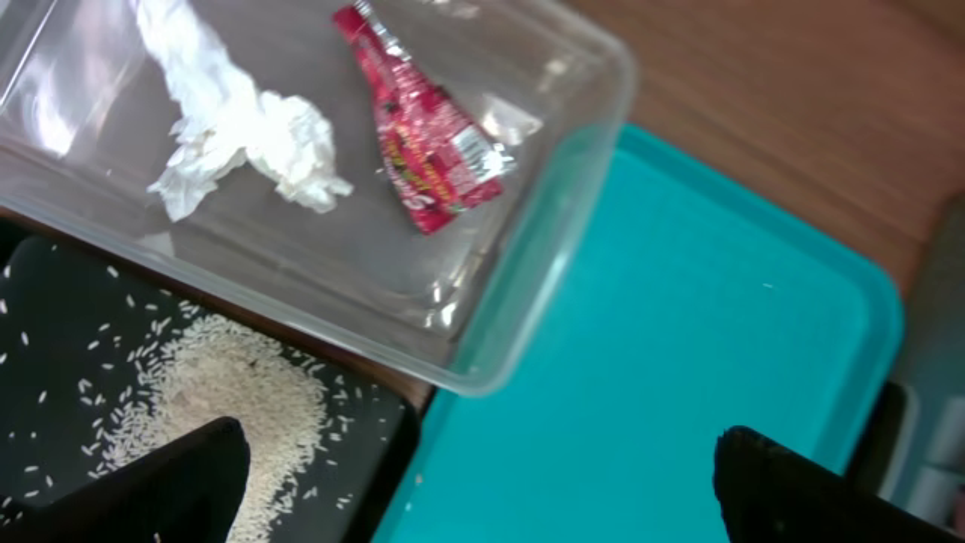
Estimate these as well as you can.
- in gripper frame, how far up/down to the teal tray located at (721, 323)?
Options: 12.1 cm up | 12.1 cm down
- 12.1 cm down
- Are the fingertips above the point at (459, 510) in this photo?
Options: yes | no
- yes
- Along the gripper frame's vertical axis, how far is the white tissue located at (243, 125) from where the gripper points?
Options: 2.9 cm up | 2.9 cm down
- 2.9 cm up
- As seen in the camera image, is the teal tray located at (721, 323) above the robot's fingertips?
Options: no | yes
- yes
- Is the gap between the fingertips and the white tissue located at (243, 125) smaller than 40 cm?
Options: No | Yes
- Yes
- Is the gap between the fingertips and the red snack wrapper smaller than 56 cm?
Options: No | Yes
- Yes
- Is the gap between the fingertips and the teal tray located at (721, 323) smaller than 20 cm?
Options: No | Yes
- No
